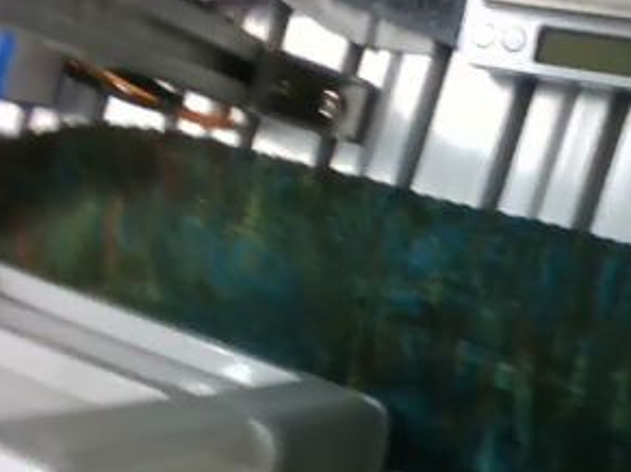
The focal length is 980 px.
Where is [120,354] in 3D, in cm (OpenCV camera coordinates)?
(-8.2, 5.0, 42.7)

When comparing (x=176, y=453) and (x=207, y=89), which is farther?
(x=207, y=89)

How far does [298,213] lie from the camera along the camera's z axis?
1.446 feet

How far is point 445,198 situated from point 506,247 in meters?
0.04

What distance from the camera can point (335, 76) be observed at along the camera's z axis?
0.43m

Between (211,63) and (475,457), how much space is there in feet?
0.62

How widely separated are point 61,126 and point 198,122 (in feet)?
0.23

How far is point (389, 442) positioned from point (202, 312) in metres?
0.11

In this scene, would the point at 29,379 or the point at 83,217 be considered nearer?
the point at 29,379

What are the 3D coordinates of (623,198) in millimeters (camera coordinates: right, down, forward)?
(122, -16, 379)

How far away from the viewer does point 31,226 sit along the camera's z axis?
500 mm

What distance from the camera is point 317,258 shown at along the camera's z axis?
435mm

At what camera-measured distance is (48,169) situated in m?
0.49

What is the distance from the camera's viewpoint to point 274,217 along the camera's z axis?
446 mm

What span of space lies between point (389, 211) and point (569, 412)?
11.5cm

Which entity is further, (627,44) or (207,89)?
(207,89)

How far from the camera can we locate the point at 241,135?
0.46 metres

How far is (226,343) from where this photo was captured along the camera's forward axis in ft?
1.48

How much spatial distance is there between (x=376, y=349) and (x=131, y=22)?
0.17 metres

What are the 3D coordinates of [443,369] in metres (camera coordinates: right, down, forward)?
(0.053, 0.056, 0.405)

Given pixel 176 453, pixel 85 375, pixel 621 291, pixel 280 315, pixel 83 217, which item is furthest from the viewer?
pixel 83 217

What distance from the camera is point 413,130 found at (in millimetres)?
422

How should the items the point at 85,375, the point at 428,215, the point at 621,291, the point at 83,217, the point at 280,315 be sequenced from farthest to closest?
1. the point at 83,217
2. the point at 280,315
3. the point at 428,215
4. the point at 621,291
5. the point at 85,375
